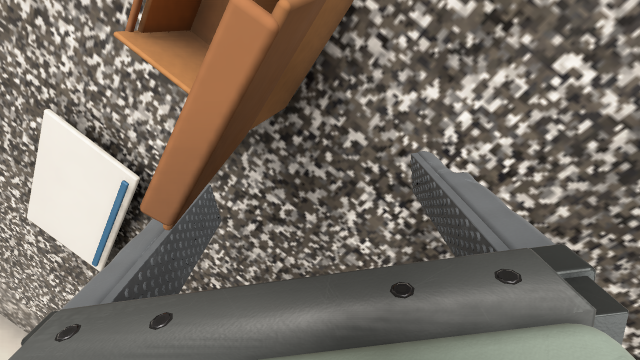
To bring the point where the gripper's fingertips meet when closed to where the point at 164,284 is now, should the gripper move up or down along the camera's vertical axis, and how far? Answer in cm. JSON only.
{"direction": "down", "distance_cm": 3.5}

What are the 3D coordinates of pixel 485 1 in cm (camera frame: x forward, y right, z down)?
(16.4, 8.2, -8.8)

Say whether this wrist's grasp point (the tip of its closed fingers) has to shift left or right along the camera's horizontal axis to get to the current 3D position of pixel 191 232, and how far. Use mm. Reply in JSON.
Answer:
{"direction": "left", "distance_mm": 55}

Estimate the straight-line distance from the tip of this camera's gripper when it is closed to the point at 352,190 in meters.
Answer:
0.05

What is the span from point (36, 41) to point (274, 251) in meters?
0.24

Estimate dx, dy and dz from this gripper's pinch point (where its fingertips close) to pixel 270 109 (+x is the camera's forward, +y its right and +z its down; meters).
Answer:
(-0.004, -0.023, -0.044)

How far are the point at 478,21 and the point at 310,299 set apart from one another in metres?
0.17

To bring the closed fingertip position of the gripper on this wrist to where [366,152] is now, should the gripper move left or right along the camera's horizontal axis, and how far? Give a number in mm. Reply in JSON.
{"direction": "right", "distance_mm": 35}

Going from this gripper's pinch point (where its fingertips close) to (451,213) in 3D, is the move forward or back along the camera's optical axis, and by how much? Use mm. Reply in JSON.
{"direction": "back", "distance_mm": 63}

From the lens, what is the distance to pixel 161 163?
87mm

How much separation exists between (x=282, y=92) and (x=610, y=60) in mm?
162

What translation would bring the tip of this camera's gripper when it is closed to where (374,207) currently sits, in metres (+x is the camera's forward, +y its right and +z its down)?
(0.045, 0.042, 0.014)

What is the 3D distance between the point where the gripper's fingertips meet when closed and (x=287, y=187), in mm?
62

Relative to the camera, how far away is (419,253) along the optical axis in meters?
0.24

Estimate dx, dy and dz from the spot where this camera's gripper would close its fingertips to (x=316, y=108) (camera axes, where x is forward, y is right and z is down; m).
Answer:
(0.026, 0.002, -0.051)

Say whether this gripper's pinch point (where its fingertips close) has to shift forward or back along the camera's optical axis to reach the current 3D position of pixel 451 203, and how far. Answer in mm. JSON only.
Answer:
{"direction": "back", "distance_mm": 63}

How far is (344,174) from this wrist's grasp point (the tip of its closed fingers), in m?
0.05

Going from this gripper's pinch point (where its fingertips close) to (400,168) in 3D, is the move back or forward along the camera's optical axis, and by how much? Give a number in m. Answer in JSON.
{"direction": "forward", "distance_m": 0.028}

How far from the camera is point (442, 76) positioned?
0.601 feet

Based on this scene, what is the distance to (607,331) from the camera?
0.07 meters
